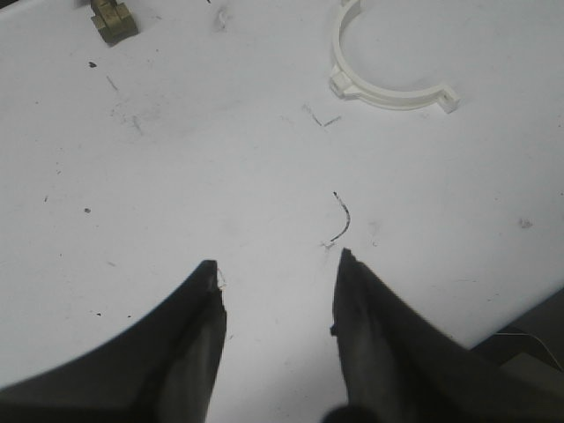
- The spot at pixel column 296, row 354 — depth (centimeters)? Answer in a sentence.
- The spot at pixel column 296, row 354 sits about 31.4 centimeters away.
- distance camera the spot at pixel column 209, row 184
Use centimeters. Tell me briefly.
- Estimated at 36.3 centimeters.
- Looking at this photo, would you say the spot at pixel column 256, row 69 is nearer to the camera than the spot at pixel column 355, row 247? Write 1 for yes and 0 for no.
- 0
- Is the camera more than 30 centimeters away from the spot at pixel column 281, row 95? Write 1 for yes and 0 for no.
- 1
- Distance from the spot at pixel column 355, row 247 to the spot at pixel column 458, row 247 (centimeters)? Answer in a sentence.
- It comes to 7.9 centimeters.
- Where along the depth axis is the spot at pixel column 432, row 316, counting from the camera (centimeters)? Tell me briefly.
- About 32.0 centimeters from the camera.
